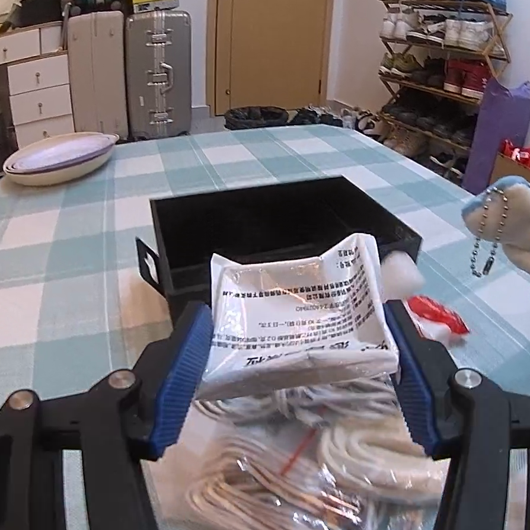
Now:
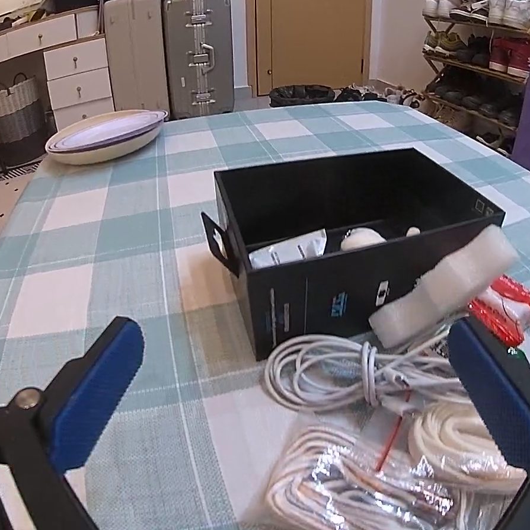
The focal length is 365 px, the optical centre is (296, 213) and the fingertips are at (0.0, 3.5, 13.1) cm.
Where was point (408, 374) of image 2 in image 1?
[314, 389]
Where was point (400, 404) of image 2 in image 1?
[311, 417]
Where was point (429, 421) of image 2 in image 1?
[336, 433]
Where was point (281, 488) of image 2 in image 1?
[198, 488]
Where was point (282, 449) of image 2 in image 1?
[204, 453]
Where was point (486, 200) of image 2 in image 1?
[405, 226]
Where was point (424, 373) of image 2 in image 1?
[337, 389]
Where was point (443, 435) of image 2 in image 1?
[349, 447]
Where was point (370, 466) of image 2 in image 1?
[279, 472]
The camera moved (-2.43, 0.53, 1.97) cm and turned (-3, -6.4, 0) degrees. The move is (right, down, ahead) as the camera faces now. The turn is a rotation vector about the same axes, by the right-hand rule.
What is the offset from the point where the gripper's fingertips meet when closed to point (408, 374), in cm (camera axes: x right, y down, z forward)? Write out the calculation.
Same point in image 1: (314, 389)
Lens distortion: too large to triangulate
Depth ≈ 16.3 cm
Right of the camera ≈ 5.6 cm
Down from the camera ≈ 8.1 cm
Offset = (right, down, depth) − fingertips = (5.6, 8.1, 16.3) − (0.0, 3.5, 13.1) = (5.6, 4.6, 3.2) cm
Between the fingers? no
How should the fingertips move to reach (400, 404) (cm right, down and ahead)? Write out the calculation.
Same point in image 1: (311, 417)
Lens distortion: too large to triangulate
Depth ≈ 16.1 cm
Right of the camera ≈ 5.3 cm
Down from the camera ≈ 9.7 cm
Offset = (right, down, depth) − fingertips = (5.3, 9.7, 16.1) − (0.0, 3.5, 13.1) = (5.3, 6.2, 3.0) cm
Between the fingers? no
